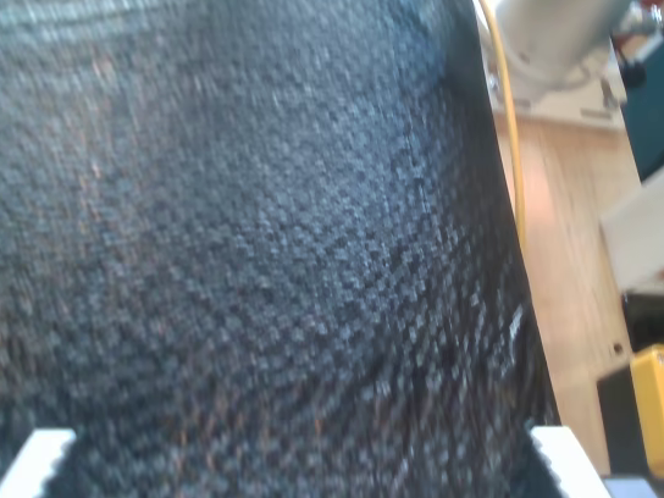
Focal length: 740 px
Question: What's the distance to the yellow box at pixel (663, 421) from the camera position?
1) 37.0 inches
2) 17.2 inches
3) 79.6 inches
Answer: 2

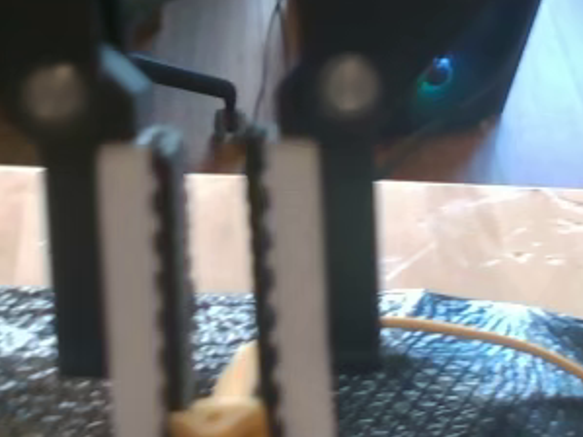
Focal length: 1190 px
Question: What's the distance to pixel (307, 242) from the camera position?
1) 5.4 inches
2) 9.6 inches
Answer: 1

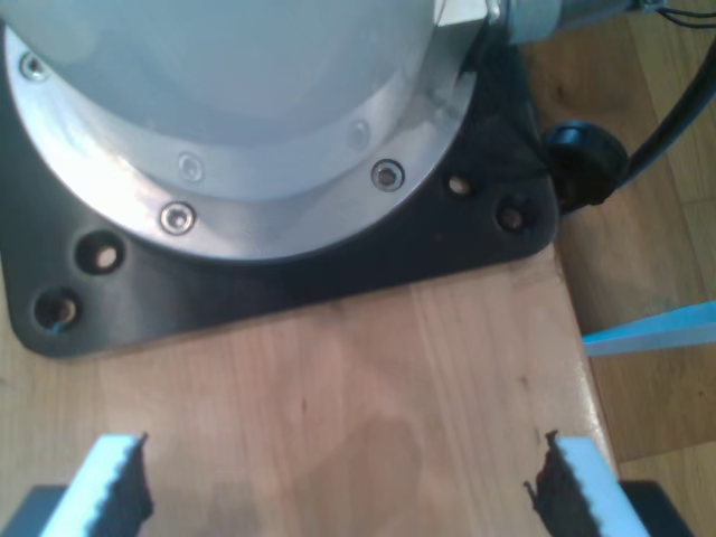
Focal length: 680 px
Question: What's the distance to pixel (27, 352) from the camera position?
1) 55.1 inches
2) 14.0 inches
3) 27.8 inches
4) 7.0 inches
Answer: 4

